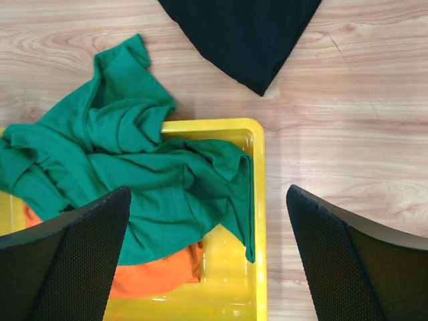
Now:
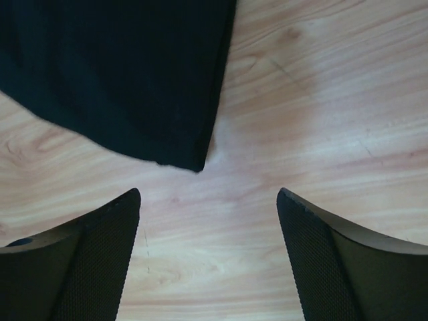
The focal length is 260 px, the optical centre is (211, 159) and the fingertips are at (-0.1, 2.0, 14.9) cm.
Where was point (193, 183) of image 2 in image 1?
[248, 109]
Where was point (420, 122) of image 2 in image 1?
[411, 103]
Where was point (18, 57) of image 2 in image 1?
out of view
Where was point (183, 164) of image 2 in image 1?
[255, 85]
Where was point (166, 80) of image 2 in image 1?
[272, 18]
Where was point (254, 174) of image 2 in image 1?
[295, 114]
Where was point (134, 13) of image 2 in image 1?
out of view
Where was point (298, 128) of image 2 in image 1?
[336, 87]
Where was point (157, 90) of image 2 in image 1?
[265, 22]
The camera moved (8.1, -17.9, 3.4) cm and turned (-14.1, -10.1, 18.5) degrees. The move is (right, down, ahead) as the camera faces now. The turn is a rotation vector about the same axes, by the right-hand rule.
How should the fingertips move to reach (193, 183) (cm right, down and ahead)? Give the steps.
Match in image 1: (248, 109)
Lens distortion: small
Corrected for the turn = (248, 109) rotated by (14.1, 10.1, -18.5) degrees = (270, 17)
Parallax in y = 17 - 183 = -166 px
Pixels from centre = 17 - 159 = -142 px
Depth = (focal length * move down - pixels from centre * move ahead) / parallax = (260 * (-17.9) - (-142) * 3.4) / (-166) = (-4654 - (-482.8)) / (-166) = -4171.2 / (-166) = 25.1 cm
Right of the camera = (x - centre x) * depth / focal length = (193 - 211) * 25.1 / 260 = -1.7 cm
Down from the camera = (y - centre y) * depth / focal length = (183 - 159) * 25.1 / 260 = 2.3 cm
Offset = (right, down, depth) - fingertips = (-1.7, 2.3, 25.1) - (-0.1, 2.0, 14.9) = (-1.6, 0.3, 10.2) cm
Would closing now pinch that exact spot? no
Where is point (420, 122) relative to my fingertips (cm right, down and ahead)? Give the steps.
Match in image 1: (411, 103)
Lens distortion: small
Corrected for the turn = (411, 103) rotated by (14.1, 10.1, -18.5) degrees = (481, -80)
Parallax in y = -80 - 122 = -202 px
Pixels from centre = -80 - 159 = -239 px
Depth = (focal length * move down - pixels from centre * move ahead) / parallax = (260 * (-17.9) - (-239) * 3.4) / (-202) = (-4654 - (-812.6)) / (-202) = -3841.4 / (-202) = 19.0 cm
Right of the camera ~ 15.6 cm
Down from the camera ~ -2.8 cm
Offset = (right, down, depth) - fingertips = (15.6, -2.8, 19.0) - (-0.1, 2.0, 14.9) = (15.7, -4.8, 4.1) cm
Would closing now pinch that exact spot? no
